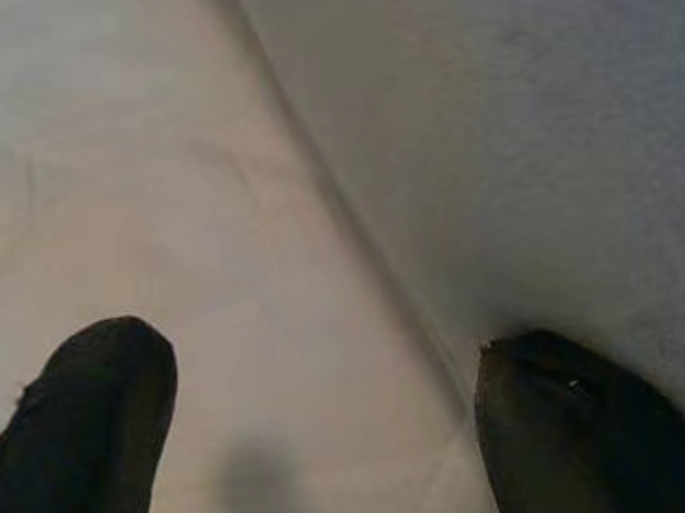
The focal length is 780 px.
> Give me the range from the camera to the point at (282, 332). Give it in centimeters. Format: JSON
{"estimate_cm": 17}
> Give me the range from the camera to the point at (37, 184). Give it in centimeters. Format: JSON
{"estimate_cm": 20}
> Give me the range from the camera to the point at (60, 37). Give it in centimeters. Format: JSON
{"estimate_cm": 23}
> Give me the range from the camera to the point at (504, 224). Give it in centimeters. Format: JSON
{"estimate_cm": 9}
